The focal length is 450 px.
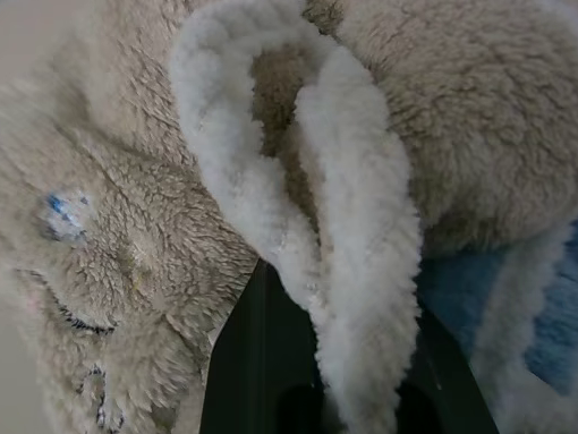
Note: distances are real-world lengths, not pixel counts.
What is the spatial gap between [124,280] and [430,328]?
0.202 ft

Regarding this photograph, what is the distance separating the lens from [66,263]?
0.308ft

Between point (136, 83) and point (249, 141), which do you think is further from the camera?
point (136, 83)

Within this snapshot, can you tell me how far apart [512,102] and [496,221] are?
0.019 metres

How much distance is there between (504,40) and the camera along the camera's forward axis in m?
0.067

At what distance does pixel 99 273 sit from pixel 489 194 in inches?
2.99

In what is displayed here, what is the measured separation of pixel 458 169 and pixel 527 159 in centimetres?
1.1

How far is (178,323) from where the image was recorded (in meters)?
0.086

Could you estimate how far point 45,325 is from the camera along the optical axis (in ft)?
0.310

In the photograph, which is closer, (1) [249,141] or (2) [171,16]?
(1) [249,141]

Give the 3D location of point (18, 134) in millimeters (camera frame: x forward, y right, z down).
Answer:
(101, -64, -20)

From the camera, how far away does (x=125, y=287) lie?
0.093 metres

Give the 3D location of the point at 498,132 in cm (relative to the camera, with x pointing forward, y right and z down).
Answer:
(6.7, 3.1, -1.3)

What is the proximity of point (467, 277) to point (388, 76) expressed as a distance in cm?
3.9

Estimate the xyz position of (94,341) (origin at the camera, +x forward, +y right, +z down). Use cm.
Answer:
(9.3, -4.1, 2.6)

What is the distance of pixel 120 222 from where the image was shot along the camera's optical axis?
9.2 centimetres

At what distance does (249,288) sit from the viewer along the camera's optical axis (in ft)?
0.222

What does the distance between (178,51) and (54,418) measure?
0.079 meters

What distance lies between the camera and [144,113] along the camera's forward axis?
0.300ft

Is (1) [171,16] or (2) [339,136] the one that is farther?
(1) [171,16]

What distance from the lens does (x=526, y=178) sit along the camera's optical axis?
2.75 inches
